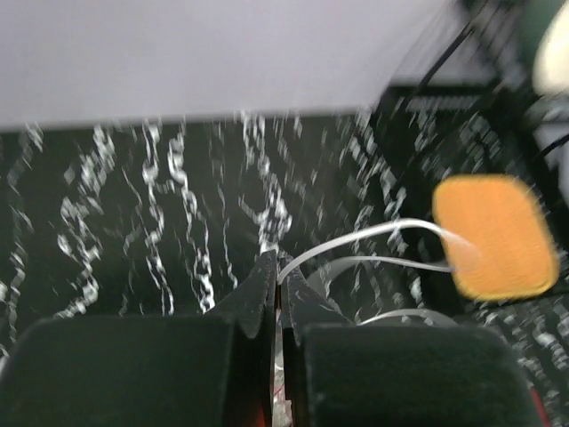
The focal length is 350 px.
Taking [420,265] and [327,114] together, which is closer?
[420,265]

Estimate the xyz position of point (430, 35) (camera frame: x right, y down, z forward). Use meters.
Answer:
(0.219, -0.274, 0.518)

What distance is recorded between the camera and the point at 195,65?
474 mm

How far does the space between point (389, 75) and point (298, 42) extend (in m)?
0.196

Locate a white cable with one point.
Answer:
[356, 237]

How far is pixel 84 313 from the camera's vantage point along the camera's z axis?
444mm

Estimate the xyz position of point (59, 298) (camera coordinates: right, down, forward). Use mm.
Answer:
(-293, 105, 443)

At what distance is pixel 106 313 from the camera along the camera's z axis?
0.449 m

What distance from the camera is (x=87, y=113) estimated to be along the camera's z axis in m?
0.517

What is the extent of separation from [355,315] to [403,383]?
47mm

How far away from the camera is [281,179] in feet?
1.879

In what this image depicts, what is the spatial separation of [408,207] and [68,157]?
54.9 centimetres

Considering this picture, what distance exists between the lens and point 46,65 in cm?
42.2

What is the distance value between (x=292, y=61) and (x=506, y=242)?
444mm

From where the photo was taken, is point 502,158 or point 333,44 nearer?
point 333,44

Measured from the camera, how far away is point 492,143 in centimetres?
70.2

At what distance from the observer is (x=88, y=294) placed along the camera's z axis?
452mm

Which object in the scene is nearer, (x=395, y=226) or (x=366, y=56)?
(x=366, y=56)
